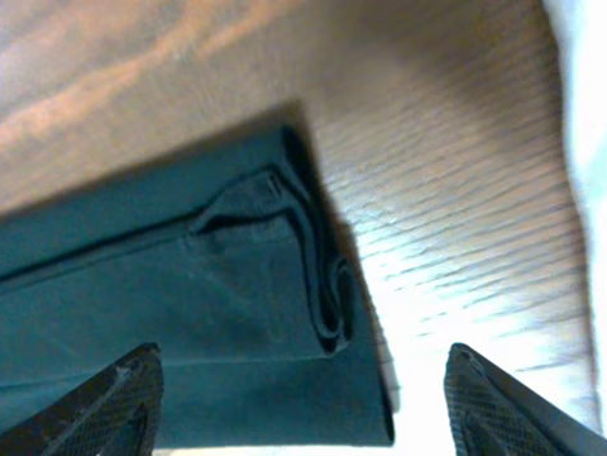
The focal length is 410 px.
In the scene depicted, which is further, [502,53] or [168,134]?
[168,134]

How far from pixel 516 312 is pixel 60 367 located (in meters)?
0.23

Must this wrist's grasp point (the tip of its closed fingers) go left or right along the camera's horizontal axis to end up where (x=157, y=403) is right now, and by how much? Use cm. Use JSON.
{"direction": "left", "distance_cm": 3.3}

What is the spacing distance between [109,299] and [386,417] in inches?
5.71

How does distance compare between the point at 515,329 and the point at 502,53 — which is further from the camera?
the point at 515,329

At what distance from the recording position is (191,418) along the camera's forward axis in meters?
0.22

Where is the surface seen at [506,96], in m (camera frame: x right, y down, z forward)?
(0.070, -0.045, 0.140)

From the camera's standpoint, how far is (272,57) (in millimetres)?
158

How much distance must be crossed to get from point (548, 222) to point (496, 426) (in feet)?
0.32

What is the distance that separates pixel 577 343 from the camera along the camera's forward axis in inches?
6.15

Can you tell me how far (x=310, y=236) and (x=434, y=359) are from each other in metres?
0.07

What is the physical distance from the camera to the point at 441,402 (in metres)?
0.18

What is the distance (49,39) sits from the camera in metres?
0.18

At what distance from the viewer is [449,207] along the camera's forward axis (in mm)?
156

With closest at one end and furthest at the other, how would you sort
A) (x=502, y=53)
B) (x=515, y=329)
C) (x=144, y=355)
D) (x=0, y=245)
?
(x=144, y=355)
(x=502, y=53)
(x=515, y=329)
(x=0, y=245)

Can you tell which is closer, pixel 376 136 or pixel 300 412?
pixel 376 136

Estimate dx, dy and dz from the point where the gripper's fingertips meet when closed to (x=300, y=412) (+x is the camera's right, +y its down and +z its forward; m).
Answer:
(-0.001, 0.054, 0.103)

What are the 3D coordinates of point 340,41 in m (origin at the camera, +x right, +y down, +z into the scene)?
(0.014, -0.068, 0.150)

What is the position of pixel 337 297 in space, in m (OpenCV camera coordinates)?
(0.014, 0.028, 0.169)

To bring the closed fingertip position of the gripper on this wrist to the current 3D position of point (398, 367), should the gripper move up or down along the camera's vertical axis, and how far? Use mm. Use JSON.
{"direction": "down", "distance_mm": 27}

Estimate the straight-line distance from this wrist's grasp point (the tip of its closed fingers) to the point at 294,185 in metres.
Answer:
0.09

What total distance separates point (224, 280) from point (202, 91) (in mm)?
80

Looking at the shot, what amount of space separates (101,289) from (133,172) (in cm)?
6.1

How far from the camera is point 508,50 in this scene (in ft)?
0.45

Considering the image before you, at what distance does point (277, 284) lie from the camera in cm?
17.0

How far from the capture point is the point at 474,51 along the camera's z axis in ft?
0.46

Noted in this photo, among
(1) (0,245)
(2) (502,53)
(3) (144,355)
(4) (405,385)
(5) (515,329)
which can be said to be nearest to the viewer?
(3) (144,355)
